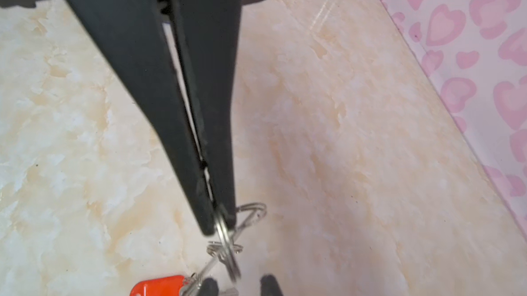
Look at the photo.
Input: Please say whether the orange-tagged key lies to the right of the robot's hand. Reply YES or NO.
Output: NO
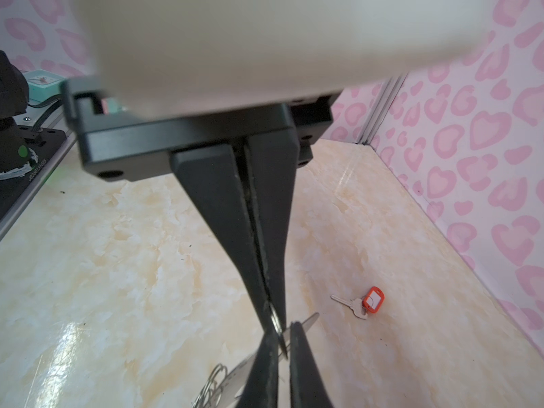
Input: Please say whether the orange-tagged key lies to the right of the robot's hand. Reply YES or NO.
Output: YES
